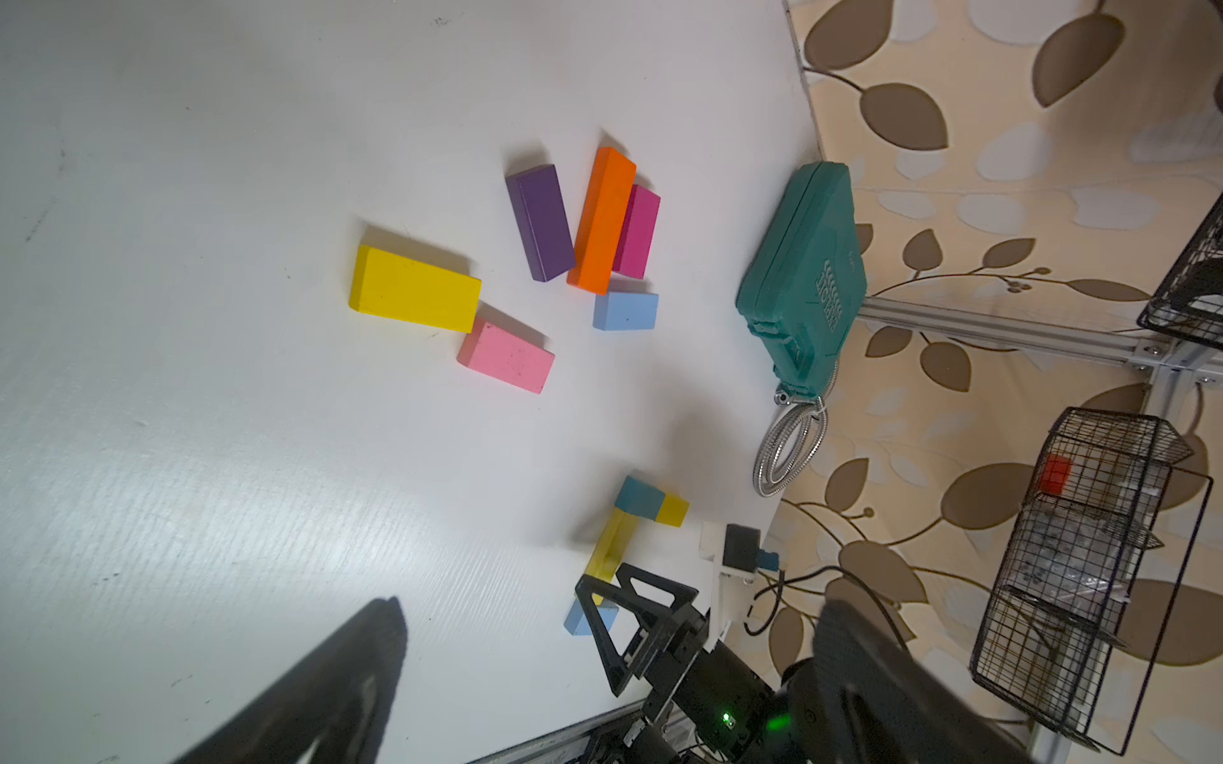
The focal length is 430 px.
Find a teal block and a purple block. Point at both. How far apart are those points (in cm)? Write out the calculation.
Teal block: at (639, 500), depth ≈ 41.4 cm
Purple block: at (537, 200), depth ≈ 25.5 cm
Gap across the image ≈ 22.1 cm
Depth gap = 41.4 − 25.5 = 15.9 cm
Total distance = √(gap across the image² + depth gap²) = √(22.1² + 15.9²) = 27.2 cm
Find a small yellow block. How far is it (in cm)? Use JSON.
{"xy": [405, 290], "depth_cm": 21.5}
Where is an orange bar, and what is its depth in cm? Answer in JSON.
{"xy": [613, 176], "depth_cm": 29.0}
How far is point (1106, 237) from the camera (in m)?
0.497
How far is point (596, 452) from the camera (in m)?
0.373
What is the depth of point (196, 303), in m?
0.173
